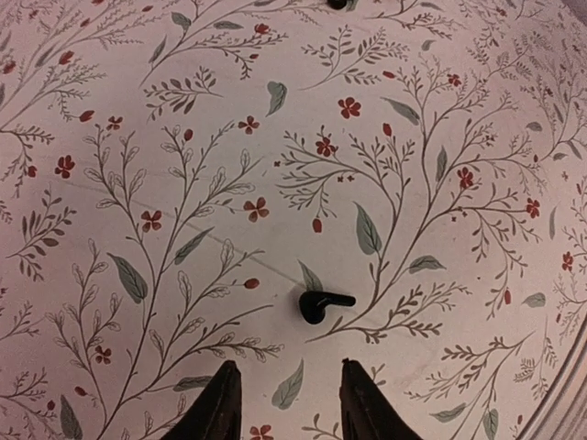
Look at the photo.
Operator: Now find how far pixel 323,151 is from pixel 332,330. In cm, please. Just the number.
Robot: 10.6
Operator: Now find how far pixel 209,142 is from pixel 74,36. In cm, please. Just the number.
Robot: 17.7
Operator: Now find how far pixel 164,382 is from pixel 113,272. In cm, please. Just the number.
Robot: 7.0
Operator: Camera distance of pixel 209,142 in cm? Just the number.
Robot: 18.4
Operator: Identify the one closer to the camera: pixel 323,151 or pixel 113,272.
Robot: pixel 113,272
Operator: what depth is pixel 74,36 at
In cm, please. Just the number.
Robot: 19.5
